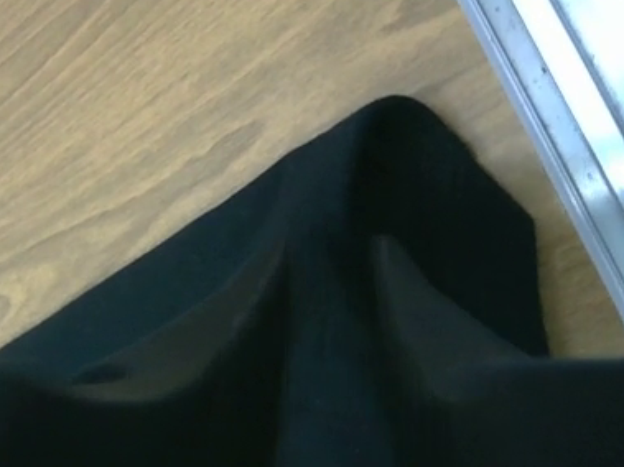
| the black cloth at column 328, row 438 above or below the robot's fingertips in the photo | below |
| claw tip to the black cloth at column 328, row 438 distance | 0.055 m |
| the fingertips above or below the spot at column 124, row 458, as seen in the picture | above |
